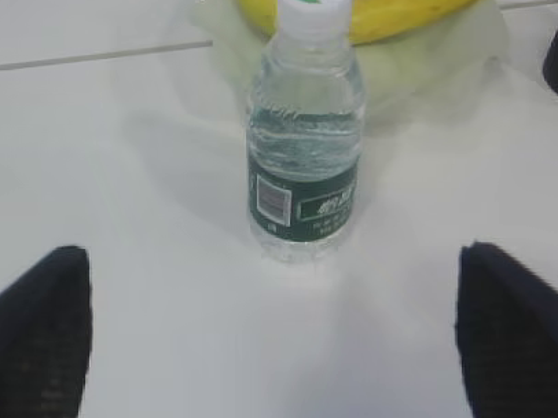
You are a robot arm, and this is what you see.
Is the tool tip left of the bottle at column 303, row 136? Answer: Yes
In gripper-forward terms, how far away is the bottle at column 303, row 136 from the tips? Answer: Projected onto the approach axis, the distance from the fingertips to the bottle at column 303, row 136 comes to 189 millimetres.
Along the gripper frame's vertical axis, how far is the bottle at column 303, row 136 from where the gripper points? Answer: The up/down offset of the bottle at column 303, row 136 from the tool axis, in the end effector's frame, is 50 millimetres down.
